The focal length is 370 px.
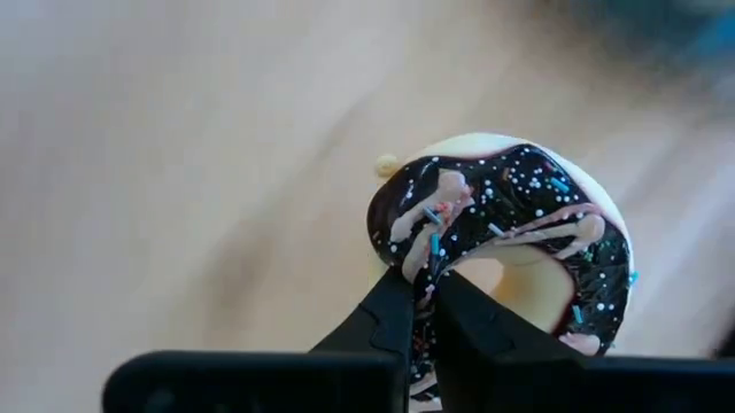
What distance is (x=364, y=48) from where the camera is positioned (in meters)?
0.20

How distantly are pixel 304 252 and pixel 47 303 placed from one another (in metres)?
0.12

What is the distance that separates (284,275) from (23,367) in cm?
11.7

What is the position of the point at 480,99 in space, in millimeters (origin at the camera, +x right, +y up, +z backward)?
(63, 64, -211)

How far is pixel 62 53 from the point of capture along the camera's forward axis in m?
0.17

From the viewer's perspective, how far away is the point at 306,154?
0.628ft

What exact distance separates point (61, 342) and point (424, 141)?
0.20m

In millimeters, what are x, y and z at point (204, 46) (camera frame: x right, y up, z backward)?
(-84, 83, -186)

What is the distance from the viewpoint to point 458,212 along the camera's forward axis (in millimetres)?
94

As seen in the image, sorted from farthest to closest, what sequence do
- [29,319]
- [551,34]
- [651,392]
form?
1. [551,34]
2. [29,319]
3. [651,392]

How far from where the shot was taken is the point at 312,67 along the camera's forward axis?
0.20 meters

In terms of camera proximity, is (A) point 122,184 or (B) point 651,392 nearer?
(B) point 651,392

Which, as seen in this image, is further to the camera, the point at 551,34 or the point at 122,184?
the point at 551,34

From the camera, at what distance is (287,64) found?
19.3 centimetres

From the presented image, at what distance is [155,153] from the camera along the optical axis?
0.584 feet

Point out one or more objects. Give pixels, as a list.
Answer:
- chocolate-iced donut (504, 258)

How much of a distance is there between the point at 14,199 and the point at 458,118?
0.22 m

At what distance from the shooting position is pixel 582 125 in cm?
22.2
